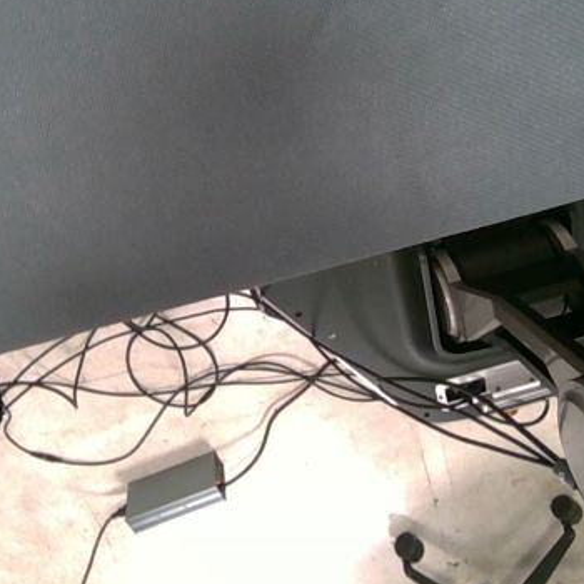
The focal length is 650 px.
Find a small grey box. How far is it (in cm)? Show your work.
Position in the image: (174, 489)
Opposite edges: (123, 512), (223, 472)
Apparent size = √((223 − 123)² + (512 − 472)²) = 108 px
True size ≈ 20.9 cm
Depth = focal length × true size ÷ apparent size = 650 × 20.9 ÷ 108 = 125.8 cm
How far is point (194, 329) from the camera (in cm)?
114.9
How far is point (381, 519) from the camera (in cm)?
142.3
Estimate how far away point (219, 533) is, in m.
1.384
